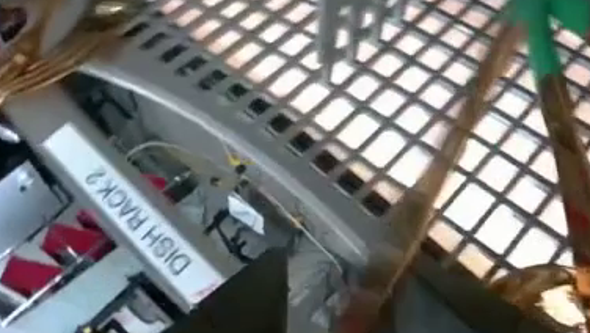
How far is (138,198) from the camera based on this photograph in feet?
0.559

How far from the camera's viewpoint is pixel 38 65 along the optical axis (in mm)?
201

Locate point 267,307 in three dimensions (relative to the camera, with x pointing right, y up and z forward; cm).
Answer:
(-0.4, -2.2, 8.0)

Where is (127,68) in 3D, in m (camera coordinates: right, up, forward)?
(-0.067, 0.039, 0.206)

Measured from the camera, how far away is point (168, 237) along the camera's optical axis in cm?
16.3

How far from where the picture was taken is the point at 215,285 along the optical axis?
15.4cm

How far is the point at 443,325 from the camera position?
8.6 centimetres

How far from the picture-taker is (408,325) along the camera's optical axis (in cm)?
10.3

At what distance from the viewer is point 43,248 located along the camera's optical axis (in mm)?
4346

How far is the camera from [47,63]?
0.201 meters

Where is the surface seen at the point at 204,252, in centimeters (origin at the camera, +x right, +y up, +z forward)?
(-2.9, -2.7, 16.1)

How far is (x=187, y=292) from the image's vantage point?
0.155 metres
